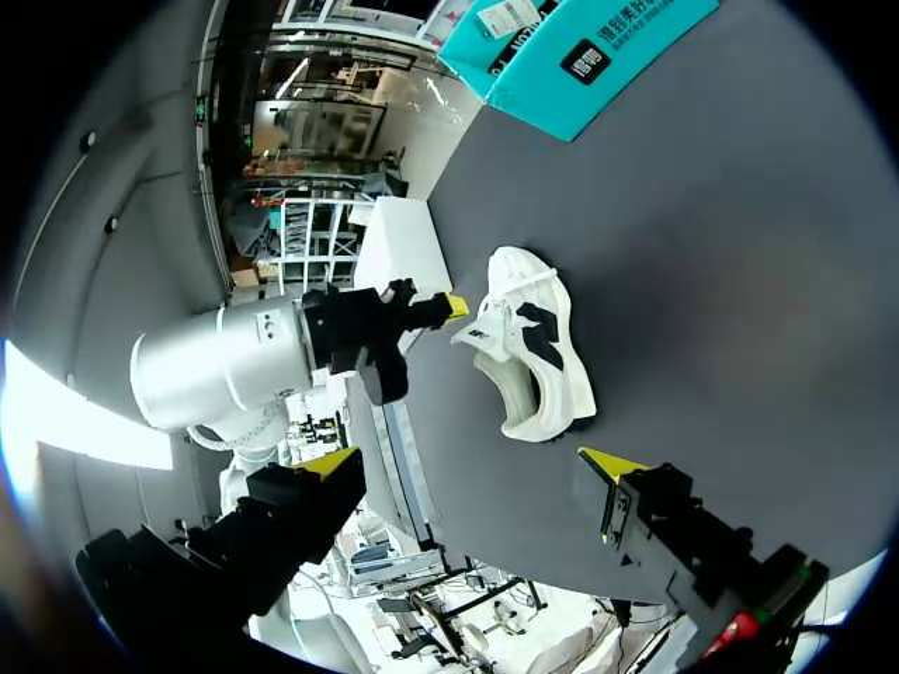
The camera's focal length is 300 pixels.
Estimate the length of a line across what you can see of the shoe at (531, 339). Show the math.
Actual span ~ 13.9 cm
Edges: (480, 368), (569, 319)
Apparent span = sqrt((569 - 480)**2 + (368 - 319)**2) = 102 px
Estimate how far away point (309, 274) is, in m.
4.280
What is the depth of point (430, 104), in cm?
242.7
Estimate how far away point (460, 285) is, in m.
0.632
